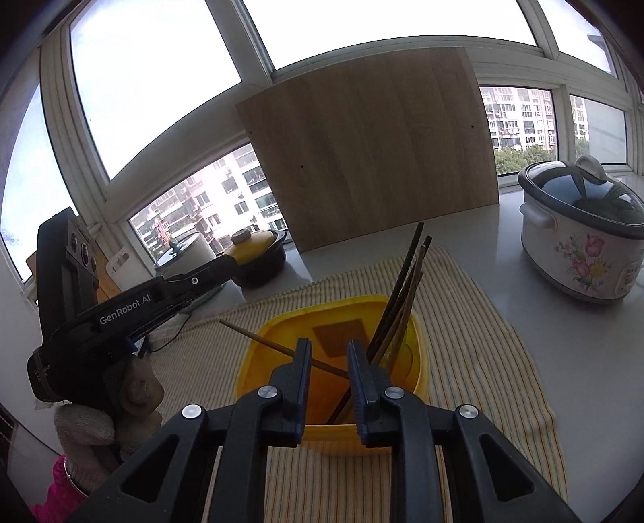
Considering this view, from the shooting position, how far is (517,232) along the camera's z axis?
1.298 ft

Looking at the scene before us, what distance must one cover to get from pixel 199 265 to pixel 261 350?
45.6 centimetres

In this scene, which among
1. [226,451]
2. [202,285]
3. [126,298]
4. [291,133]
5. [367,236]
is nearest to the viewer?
[226,451]

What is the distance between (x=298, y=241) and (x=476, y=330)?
0.457 m

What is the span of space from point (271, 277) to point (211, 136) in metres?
0.391

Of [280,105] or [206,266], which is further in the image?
[280,105]

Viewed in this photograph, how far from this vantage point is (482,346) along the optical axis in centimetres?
26.2

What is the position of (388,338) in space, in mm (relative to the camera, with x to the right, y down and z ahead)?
(50, 45, 182)

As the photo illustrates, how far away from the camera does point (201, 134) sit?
0.489m

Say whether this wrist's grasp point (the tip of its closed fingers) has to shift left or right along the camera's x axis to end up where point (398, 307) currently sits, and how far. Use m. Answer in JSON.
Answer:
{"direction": "right", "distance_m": 0.055}

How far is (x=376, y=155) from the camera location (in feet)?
1.581

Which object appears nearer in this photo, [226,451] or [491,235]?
[226,451]

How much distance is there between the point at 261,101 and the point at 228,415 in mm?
568

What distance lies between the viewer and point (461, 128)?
418 mm

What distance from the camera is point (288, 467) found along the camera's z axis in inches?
8.91

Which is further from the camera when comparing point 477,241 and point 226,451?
point 477,241

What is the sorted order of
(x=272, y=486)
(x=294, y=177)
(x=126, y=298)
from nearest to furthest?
(x=126, y=298)
(x=272, y=486)
(x=294, y=177)

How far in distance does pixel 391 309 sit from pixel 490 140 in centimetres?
54.7

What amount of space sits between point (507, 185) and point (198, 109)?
87.0 centimetres

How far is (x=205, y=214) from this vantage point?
0.693 metres

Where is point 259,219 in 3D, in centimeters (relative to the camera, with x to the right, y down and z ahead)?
(-18.9, -17.6, 70.0)

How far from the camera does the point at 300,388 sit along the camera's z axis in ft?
0.271

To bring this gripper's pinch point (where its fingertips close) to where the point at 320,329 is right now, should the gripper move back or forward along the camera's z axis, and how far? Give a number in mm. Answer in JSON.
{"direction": "forward", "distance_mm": 104}

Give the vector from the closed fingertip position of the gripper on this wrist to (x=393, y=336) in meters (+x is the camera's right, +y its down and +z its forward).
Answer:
(0.052, 0.007, 0.052)

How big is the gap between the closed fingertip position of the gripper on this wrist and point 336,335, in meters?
0.108

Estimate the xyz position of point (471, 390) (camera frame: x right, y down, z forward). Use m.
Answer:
(0.168, 0.127, 0.225)

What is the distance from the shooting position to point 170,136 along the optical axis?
1.601 ft
